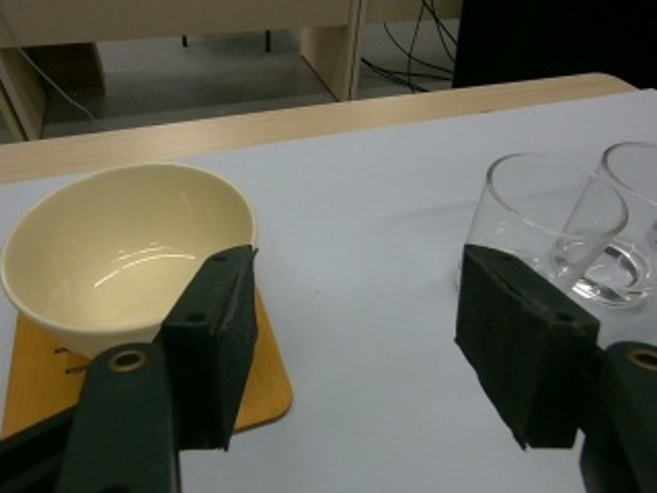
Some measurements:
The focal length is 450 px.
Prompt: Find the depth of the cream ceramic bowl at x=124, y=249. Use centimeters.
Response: Around 27.0 cm.

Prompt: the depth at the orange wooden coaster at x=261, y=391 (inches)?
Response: Around 9.3 in.

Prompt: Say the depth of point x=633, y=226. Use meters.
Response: Around 0.256 m.

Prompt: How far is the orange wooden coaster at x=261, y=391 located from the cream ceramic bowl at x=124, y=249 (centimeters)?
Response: Around 12.2 cm.

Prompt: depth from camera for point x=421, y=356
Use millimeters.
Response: Around 262 mm.

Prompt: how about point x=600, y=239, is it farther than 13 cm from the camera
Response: Yes.

